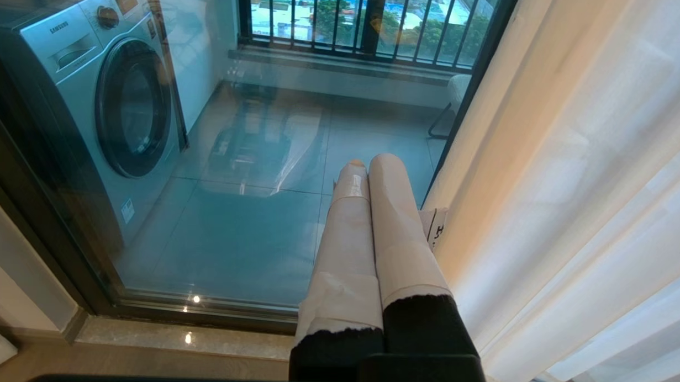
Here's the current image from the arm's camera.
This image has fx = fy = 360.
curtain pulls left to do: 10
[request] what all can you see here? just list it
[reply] washing machine, glass door, curtain, barred window, tiled floor, gripper fingers
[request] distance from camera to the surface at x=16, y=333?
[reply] It's 41.5 inches away.
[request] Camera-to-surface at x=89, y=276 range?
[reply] The camera is 40.5 inches from the surface at x=89, y=276.
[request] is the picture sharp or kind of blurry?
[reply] a bit soft, but clear enough
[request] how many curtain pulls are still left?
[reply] there are 10 curtain pulls left to do.
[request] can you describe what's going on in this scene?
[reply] the camera looks down through a glass door into a tiled area with a front-loading washer on the left and a barred window at the back. two pale, wrapped gripper fingers reach in from the bottom, and a light curtain hangs on the right.
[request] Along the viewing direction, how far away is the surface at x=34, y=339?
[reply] 40.9 inches from the camera.
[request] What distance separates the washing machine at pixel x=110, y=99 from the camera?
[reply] It's 26.9 inches away.
